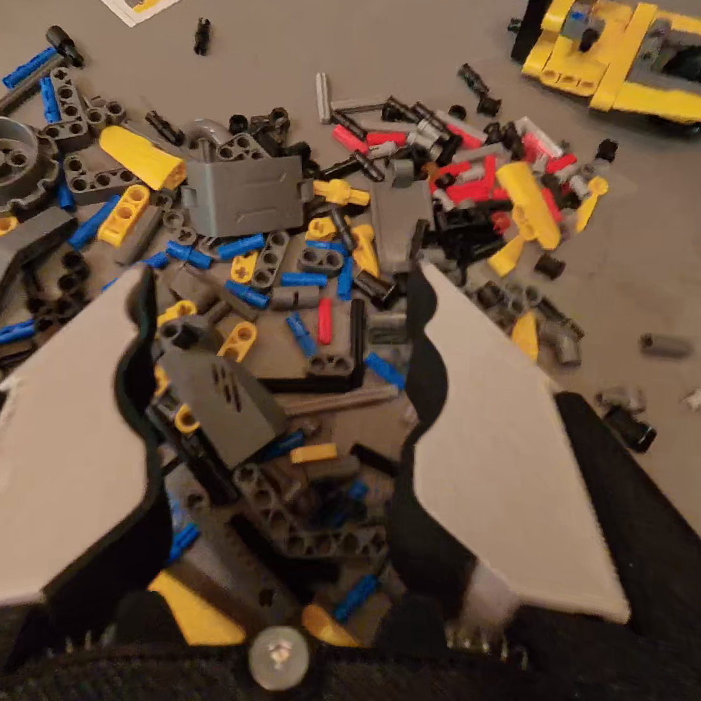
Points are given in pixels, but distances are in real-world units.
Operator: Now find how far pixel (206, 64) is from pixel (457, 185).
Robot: The Euclidean distance from pixel (457, 185) to pixel (206, 64) measures 11.4 centimetres.
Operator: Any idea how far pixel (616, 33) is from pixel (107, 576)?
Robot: Between pixel (616, 33) and pixel (107, 576), the distance is 28.5 centimetres.
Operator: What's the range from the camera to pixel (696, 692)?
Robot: The range from the camera to pixel (696, 692) is 6.0 centimetres.
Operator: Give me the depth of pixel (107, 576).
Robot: The distance from the camera to pixel (107, 576) is 6.4 centimetres.
